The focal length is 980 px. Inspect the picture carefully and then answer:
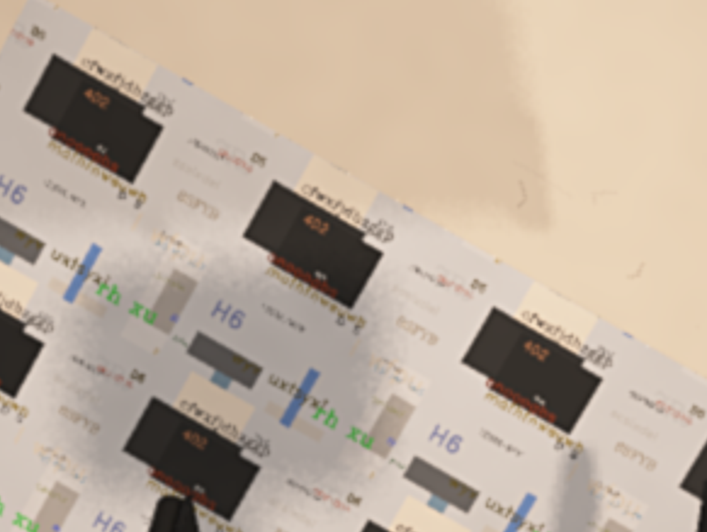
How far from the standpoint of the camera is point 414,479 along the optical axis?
0.228 meters

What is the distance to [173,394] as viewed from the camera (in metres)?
0.231

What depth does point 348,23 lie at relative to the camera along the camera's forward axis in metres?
0.217

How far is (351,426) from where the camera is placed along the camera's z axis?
228 mm

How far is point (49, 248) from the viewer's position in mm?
230

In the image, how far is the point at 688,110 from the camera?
0.212 metres

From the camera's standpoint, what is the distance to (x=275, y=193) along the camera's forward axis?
0.223 m

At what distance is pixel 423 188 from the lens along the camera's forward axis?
220mm
